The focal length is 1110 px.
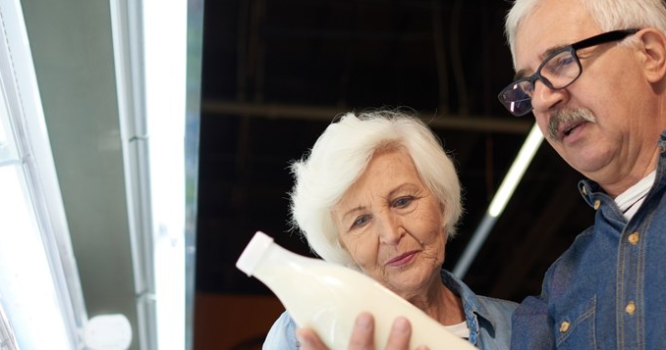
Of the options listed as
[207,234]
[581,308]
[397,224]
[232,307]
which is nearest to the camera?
[581,308]

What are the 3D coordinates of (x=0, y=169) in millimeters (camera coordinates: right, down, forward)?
(-703, -12, 2397)

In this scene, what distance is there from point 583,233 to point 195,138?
899 millimetres

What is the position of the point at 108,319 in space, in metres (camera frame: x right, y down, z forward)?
(-0.71, 0.46, 3.56)

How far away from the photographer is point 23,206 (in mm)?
2515

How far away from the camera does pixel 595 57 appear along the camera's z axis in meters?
1.98

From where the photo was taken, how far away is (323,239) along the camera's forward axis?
245 cm

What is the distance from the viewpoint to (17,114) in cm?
219

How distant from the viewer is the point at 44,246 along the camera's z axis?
8.74 ft

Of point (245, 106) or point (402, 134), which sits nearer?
point (402, 134)

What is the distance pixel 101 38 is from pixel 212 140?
22.3ft

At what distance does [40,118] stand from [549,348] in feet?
4.00

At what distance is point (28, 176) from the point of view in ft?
7.85

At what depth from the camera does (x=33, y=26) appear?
2.31 meters

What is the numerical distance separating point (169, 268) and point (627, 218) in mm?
1632

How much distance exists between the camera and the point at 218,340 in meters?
7.70

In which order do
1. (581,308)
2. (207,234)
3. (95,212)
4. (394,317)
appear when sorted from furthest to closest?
(207,234)
(95,212)
(581,308)
(394,317)

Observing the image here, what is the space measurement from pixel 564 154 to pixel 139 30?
856mm

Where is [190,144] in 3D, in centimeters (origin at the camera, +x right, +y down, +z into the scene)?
(-31, -7, 247)

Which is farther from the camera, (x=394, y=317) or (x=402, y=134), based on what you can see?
(x=402, y=134)

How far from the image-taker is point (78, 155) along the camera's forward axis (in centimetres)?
271

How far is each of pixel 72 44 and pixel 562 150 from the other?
1022 millimetres
